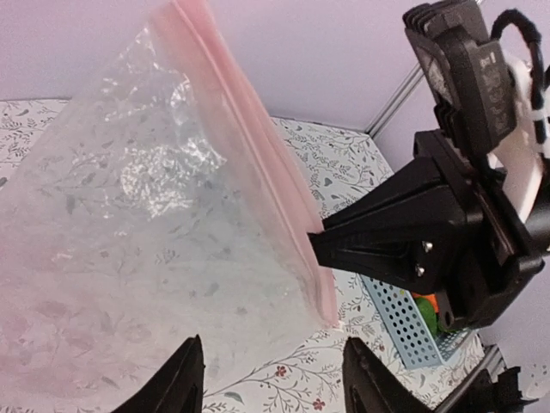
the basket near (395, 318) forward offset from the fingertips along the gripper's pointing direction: 243mm
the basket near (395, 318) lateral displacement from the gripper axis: 200mm to the right
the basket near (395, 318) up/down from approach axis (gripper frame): 267mm down
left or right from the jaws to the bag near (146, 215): left
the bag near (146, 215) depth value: 395mm
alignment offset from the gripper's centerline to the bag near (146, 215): 183mm to the left, then 98mm down
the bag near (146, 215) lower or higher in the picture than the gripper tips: higher
